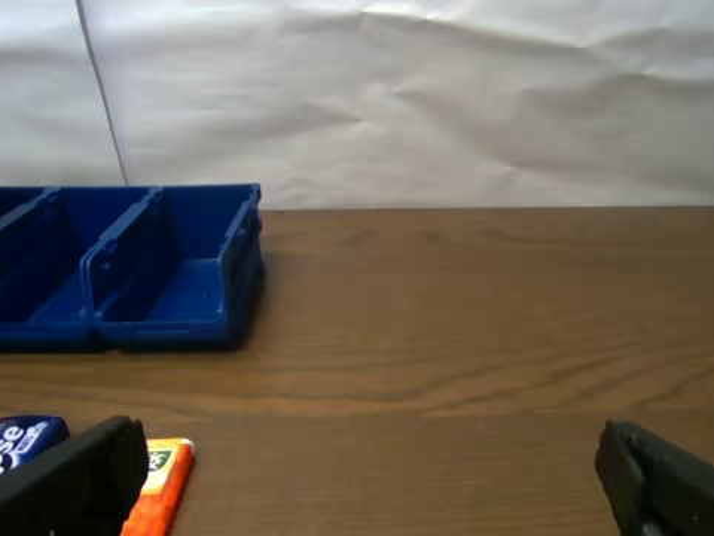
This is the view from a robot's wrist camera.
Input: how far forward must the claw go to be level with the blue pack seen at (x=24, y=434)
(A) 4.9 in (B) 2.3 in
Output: A
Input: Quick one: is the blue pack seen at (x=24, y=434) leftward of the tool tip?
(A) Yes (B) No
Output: A
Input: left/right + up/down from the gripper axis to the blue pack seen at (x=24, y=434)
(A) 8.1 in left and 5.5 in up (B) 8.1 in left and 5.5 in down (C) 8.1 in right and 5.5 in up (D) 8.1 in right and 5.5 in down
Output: B
